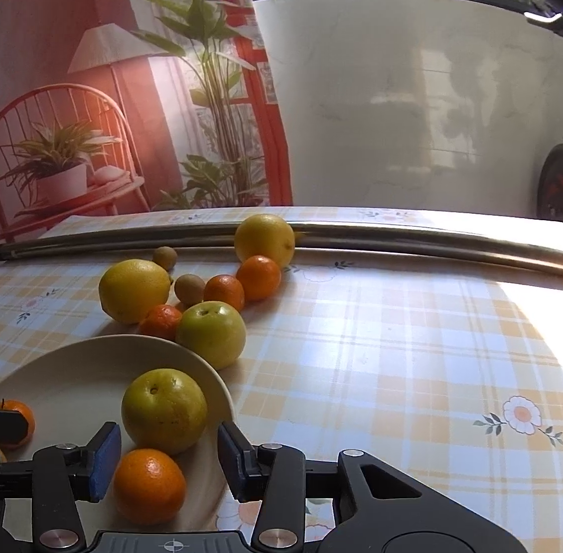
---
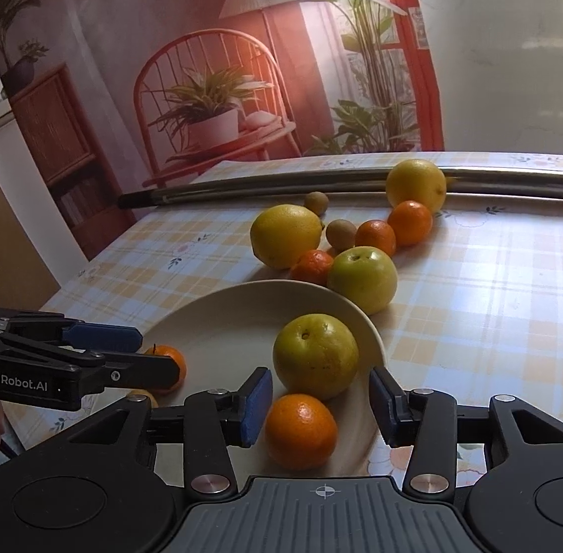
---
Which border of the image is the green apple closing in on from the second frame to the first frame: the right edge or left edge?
Left edge.
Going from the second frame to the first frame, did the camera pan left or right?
Right.
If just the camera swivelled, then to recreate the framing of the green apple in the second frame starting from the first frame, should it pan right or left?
Left.
